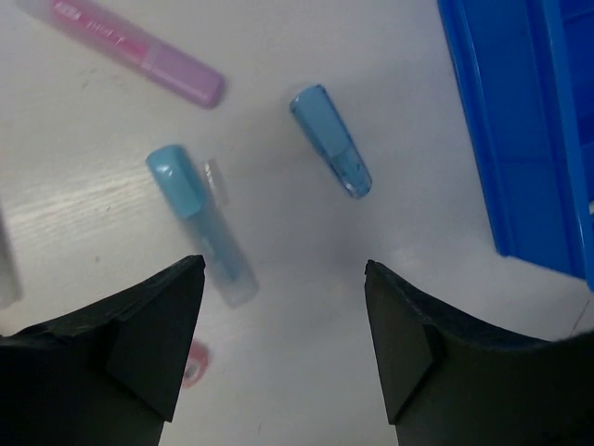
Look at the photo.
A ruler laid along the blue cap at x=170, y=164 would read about 4 centimeters.
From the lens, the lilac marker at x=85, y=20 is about 21 centimeters away.
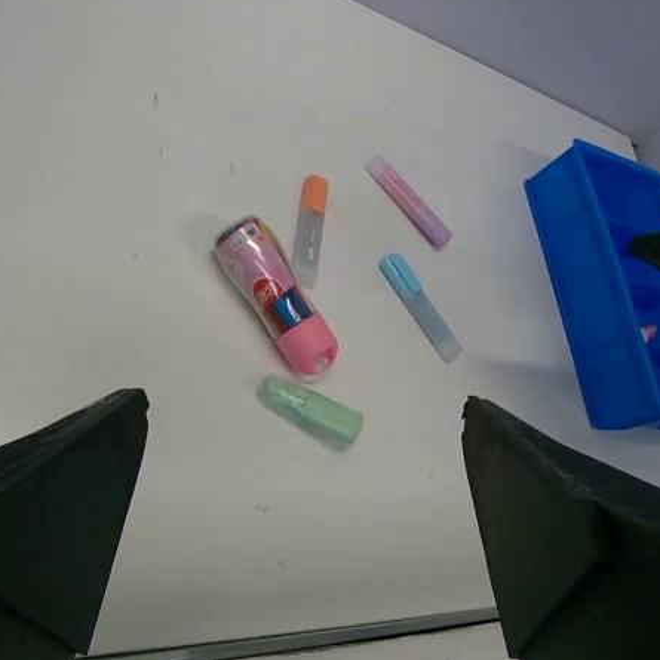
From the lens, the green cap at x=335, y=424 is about 47 centimeters away.
